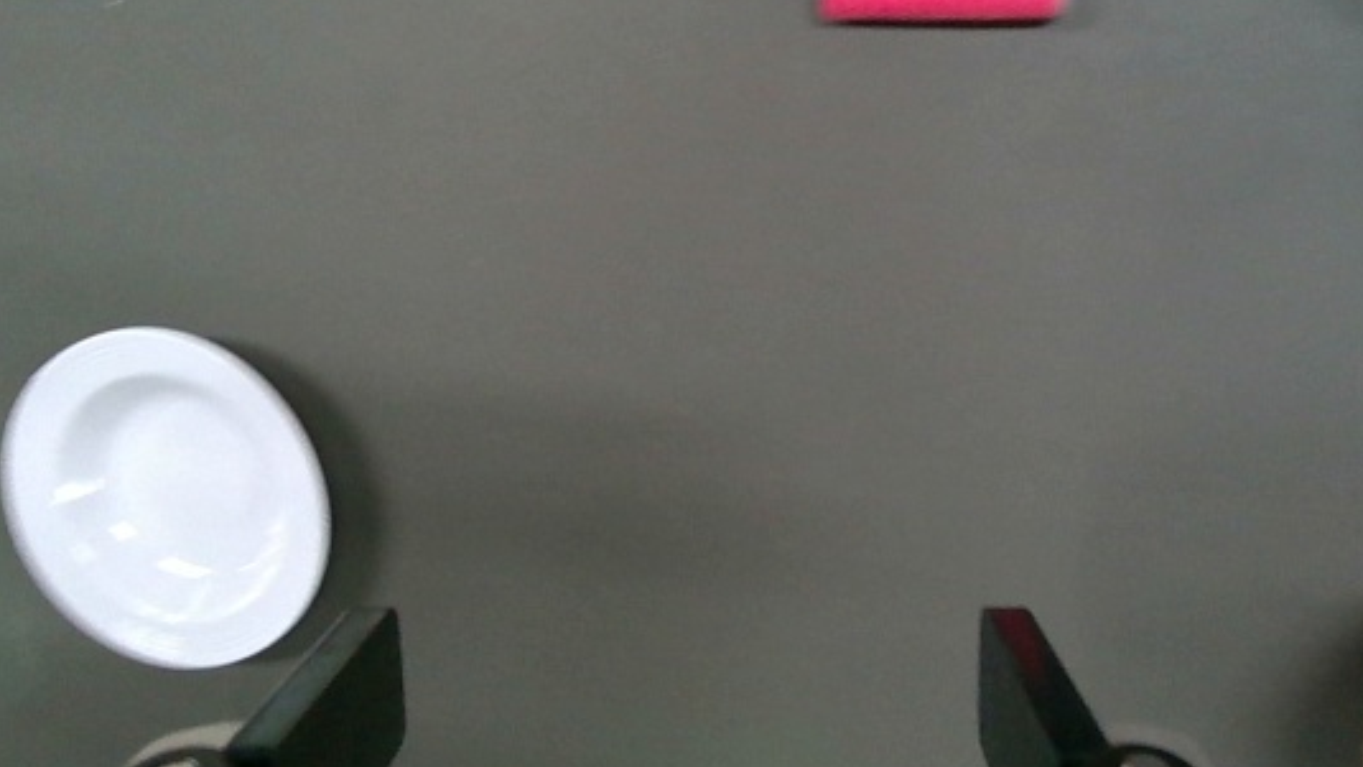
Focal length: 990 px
1. How much is the width of the plate at [159, 475]? No need to be exact. Say it as you would aloud.
Nine inches.
2. At what distance from the camera does the plate at [159, 475] appear? No need to be exact. Say it as you would aloud.
Twenty-five inches.
